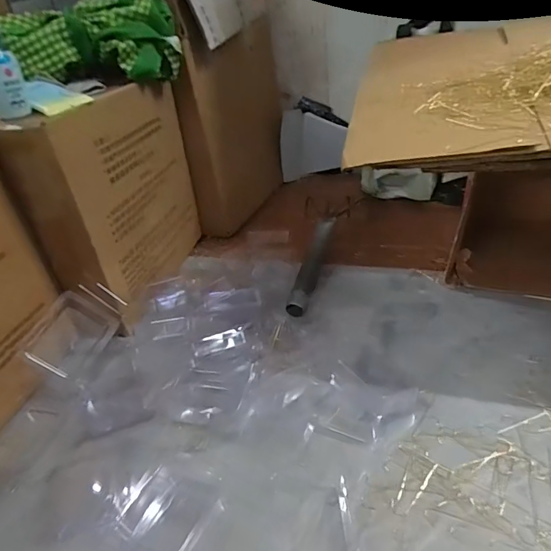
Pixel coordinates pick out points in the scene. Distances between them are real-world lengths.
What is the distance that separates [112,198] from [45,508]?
1.096 ft

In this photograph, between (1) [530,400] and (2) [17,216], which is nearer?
(1) [530,400]

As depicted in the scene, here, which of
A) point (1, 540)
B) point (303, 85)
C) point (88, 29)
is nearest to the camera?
point (1, 540)

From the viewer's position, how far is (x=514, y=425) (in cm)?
40.3

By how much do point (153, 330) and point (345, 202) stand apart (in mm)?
441

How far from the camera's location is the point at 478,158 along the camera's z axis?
38.6 centimetres

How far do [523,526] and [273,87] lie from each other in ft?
2.724

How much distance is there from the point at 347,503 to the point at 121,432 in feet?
0.762

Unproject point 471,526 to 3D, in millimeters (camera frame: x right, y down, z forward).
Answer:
(148, 190, 333)

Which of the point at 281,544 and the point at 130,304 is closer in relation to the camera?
the point at 281,544

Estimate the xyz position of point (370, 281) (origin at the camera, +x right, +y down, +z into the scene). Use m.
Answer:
(0.133, 0.008, 0.619)

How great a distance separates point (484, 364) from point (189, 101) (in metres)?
0.548

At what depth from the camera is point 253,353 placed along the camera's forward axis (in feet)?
1.577

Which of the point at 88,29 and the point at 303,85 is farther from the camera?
the point at 303,85

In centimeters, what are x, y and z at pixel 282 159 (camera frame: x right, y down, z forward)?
(1.6, -24.9, 95.0)

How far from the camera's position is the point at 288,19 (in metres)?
0.903

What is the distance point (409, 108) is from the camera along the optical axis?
47.0 cm

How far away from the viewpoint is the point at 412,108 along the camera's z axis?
0.467 m

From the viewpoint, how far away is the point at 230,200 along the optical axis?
2.598 feet

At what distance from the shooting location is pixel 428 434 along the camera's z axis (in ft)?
1.320

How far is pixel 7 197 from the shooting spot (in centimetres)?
47.6

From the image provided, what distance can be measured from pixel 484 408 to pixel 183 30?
61.9 cm

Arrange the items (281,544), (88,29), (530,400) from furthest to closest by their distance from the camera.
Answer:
(88,29)
(530,400)
(281,544)
